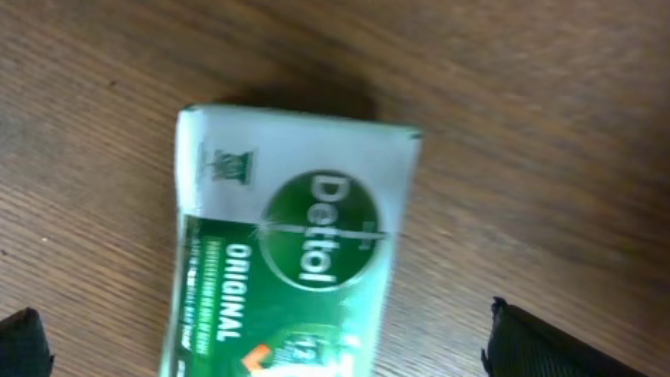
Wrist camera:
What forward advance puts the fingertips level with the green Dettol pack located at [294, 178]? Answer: 2.2 cm
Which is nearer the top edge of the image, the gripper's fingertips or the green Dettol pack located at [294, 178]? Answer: the green Dettol pack located at [294, 178]
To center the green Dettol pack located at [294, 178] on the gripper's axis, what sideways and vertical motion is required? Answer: right 0.6 cm, then up 2.5 cm
